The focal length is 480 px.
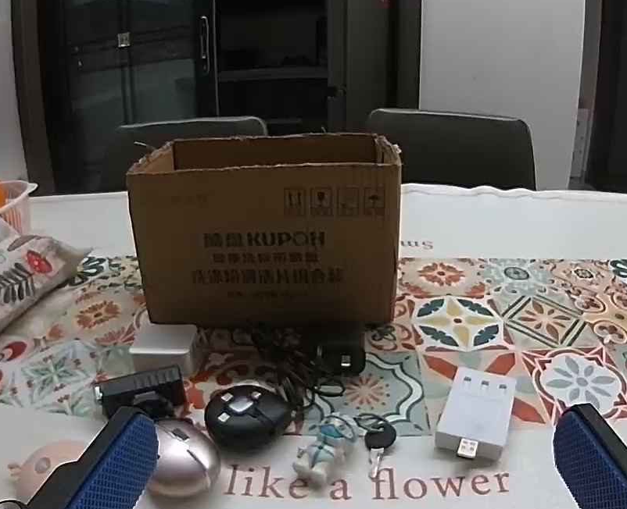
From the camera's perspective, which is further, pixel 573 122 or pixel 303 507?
pixel 573 122

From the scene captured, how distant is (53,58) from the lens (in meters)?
1.644

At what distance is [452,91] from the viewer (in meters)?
1.513

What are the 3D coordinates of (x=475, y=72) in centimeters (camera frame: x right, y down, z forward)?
(53.4, -62.0, 147.6)

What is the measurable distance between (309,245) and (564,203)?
0.565m

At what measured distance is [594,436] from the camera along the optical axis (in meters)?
0.084

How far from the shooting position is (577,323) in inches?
16.54

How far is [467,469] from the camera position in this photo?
278mm

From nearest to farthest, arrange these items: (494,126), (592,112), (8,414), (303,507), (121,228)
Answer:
(303,507) → (8,414) → (121,228) → (494,126) → (592,112)

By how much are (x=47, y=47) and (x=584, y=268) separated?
6.555 ft

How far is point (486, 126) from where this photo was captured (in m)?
0.956

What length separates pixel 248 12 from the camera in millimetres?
1857

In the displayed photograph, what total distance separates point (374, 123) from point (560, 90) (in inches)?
36.37

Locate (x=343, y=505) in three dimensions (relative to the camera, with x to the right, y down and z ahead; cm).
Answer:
(1.6, 15.0, 26.0)

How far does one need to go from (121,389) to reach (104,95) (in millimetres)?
1718

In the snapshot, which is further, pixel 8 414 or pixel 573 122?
pixel 573 122

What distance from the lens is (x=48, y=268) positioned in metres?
0.500

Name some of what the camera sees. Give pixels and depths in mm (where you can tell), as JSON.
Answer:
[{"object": "black round case", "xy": [247, 418], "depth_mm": 300}, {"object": "open cardboard box", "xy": [269, 233], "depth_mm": 398}, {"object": "white charger", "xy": [476, 410], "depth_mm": 305}, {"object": "silver egg-shaped mouse", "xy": [184, 462], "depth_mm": 261}, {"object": "black cable", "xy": [301, 358]}]
